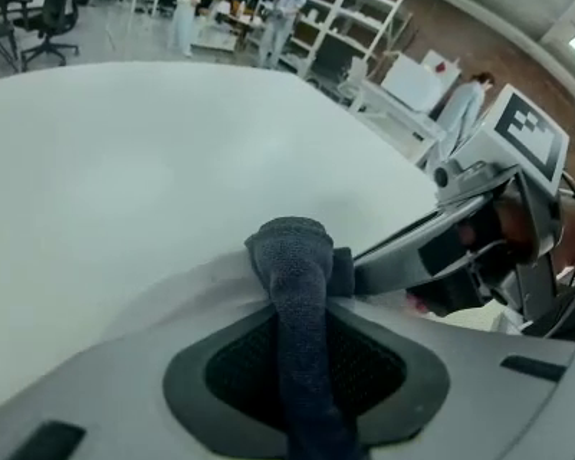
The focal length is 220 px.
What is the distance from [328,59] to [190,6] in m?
2.52

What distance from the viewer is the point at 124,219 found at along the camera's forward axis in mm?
139

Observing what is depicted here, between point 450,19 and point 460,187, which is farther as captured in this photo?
point 450,19

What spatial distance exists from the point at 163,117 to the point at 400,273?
0.27 meters

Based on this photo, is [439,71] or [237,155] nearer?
[237,155]

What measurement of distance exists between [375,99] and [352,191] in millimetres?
1435

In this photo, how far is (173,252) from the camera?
14.7 cm

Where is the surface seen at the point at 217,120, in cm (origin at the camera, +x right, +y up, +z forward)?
(-9.1, 13.8, 24.7)

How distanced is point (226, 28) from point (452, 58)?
12.939 feet

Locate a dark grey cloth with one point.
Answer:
(289, 247)

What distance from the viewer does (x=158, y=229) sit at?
149 mm

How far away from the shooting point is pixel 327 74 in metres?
3.31

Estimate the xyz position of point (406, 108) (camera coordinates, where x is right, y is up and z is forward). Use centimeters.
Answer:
(89.0, 87.9, 132.5)

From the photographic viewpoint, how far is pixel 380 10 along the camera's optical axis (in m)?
2.61

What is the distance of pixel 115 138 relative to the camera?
0.16 meters

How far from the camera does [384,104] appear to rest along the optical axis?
4.208 ft

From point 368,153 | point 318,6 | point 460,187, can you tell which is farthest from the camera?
point 318,6

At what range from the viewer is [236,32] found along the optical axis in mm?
2718
